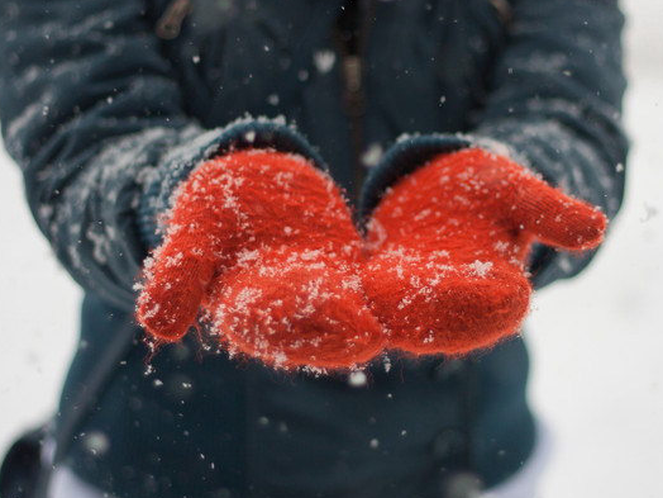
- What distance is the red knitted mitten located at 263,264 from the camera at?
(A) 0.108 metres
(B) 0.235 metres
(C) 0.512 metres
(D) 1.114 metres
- C
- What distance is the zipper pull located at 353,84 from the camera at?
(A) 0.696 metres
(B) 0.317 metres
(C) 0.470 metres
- A
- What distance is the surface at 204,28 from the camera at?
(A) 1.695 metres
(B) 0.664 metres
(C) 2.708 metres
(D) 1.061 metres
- B
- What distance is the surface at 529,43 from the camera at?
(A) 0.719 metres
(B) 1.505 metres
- A
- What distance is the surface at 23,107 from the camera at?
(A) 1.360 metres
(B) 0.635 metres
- B
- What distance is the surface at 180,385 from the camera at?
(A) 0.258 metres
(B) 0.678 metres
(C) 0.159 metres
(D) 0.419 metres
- B
